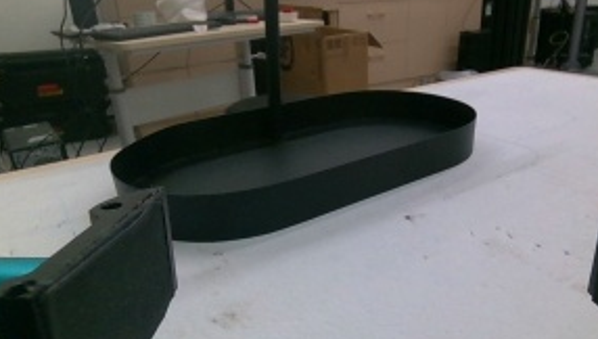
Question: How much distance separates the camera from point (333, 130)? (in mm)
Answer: Point (333, 130) sits 441 mm from the camera.

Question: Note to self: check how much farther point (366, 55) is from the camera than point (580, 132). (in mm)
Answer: Point (366, 55) is more remote from the camera than point (580, 132) by 2079 mm.

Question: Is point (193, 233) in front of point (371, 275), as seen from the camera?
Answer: No.

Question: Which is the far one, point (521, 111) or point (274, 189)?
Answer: In terms of distance to the camera, between point (521, 111) and point (274, 189) the larger belongs to point (521, 111).

